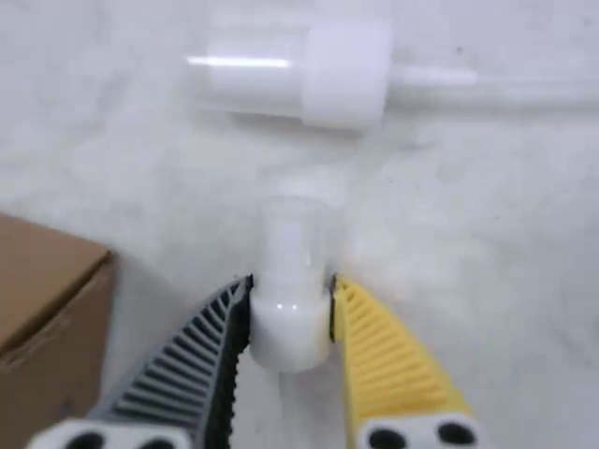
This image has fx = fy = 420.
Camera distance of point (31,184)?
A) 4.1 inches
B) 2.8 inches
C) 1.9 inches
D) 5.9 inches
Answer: D
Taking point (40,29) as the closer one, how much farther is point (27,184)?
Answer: 0.8 inches
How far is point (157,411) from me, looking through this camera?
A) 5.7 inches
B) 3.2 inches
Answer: B
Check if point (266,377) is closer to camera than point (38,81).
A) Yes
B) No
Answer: B
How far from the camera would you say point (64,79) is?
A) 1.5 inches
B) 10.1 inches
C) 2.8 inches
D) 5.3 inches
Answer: D
